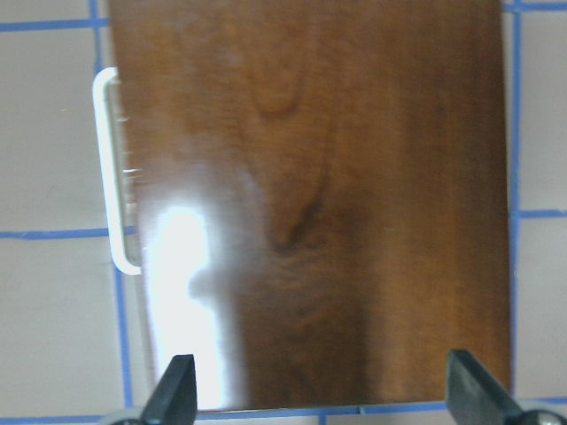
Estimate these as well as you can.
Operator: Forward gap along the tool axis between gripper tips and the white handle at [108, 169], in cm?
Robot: The white handle at [108, 169] is 18.0 centimetres ahead.
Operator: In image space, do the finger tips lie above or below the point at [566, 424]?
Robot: The finger tips appear above the point at [566, 424] in the picture.
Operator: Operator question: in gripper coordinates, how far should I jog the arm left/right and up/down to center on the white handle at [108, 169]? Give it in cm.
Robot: Shift 15.7 centimetres left and 7.4 centimetres up.
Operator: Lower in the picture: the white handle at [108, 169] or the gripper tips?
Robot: In the picture, the gripper tips appear lower than the white handle at [108, 169].
